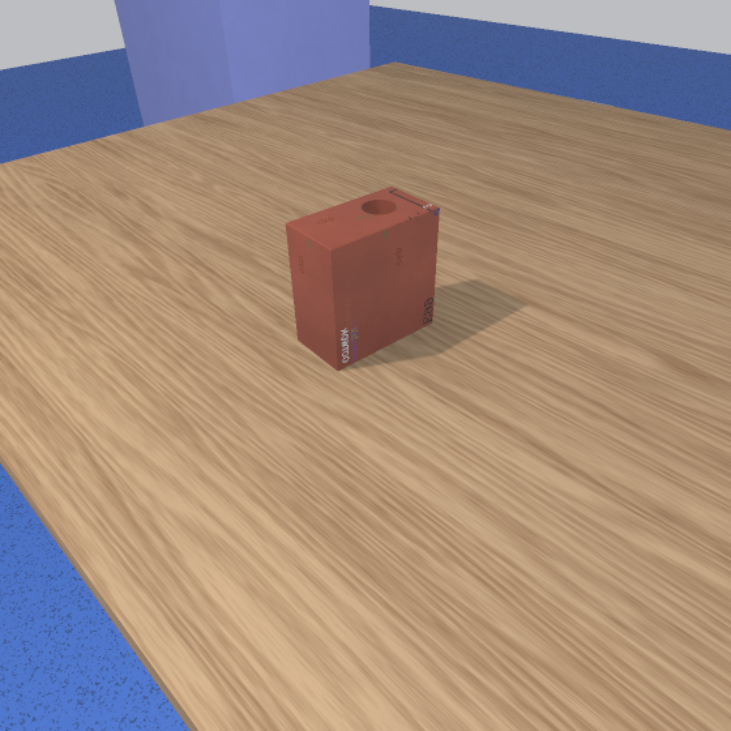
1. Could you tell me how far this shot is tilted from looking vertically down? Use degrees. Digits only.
52
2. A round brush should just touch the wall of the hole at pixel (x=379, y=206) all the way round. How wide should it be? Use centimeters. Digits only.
1.7
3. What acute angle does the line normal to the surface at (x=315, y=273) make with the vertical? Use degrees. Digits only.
90
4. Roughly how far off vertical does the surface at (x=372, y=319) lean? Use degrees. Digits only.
0
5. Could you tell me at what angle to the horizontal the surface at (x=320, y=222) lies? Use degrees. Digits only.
0
